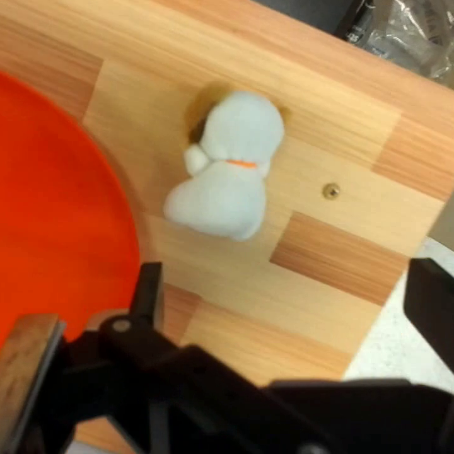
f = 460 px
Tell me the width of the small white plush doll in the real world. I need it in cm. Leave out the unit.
3.7
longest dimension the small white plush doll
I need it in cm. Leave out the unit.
6.3
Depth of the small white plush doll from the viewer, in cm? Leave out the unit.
19.8
